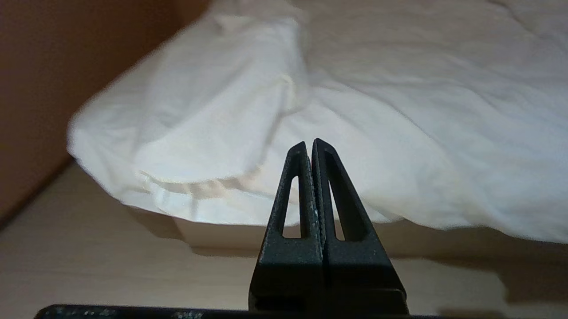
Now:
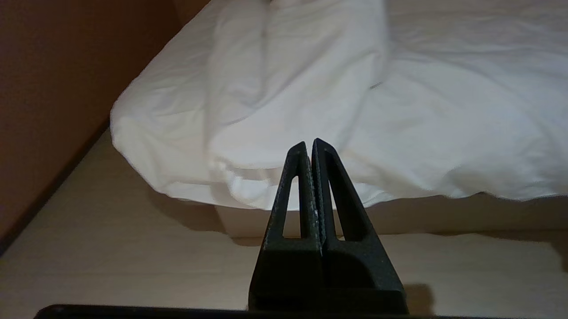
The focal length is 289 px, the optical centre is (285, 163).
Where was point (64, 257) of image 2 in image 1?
[37, 255]
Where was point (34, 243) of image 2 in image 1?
[13, 240]
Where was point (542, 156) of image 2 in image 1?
[446, 185]
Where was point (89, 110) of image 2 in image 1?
hidden
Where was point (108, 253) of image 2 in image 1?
[78, 253]
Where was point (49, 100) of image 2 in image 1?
[45, 107]
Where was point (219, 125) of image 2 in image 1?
[142, 141]
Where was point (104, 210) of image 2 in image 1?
[83, 212]
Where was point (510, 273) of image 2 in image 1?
[453, 300]
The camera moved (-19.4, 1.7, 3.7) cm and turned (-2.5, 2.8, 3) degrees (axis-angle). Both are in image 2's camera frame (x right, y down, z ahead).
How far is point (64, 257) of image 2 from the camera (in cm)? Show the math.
In image 1: (37, 255)
Lens distortion: small
With the camera's turn undone = (37, 255) rotated by (2.5, -2.8, -3) degrees = (20, 259)
Disparity in x = 20 - 64 = -44 px
Pixels from centre = 20 - 285 = -265 px
Depth = (focal length * move right - pixels from centre * move ahead) / disparity = (289 * (-19.4) - (-265) * 3.7) / (-44) = (-5606.6 - (-980.5)) / (-44) = -4626.1 / (-44) = 105.1 cm
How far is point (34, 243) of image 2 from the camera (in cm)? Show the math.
In image 1: (13, 240)
Lens distortion: small
With the camera's turn undone = (13, 240) rotated by (2.5, -2.8, -3) degrees = (-7, 245)
Disparity in x = -7 - 34 = -41 px
Pixels from centre = -7 - 285 = -292 px
Depth = (focal length * move right - pixels from centre * move ahead) / disparity = (289 * (-19.4) - (-292) * 3.7) / (-41) = (-5606.6 - (-1080.4)) / (-41) = -4526.2 / (-41) = 110.4 cm
